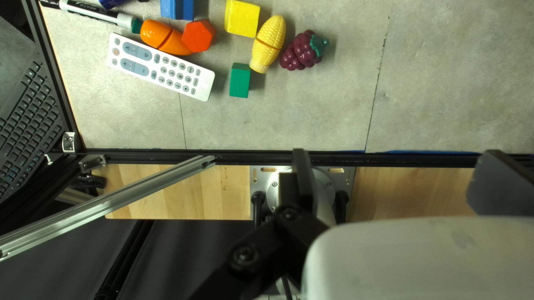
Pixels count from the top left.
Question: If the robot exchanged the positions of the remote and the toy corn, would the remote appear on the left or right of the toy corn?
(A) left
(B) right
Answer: (B) right

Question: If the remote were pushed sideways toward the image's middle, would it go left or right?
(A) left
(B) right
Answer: (B) right

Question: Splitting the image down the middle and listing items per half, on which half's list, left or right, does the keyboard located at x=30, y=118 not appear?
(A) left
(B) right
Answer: (B) right

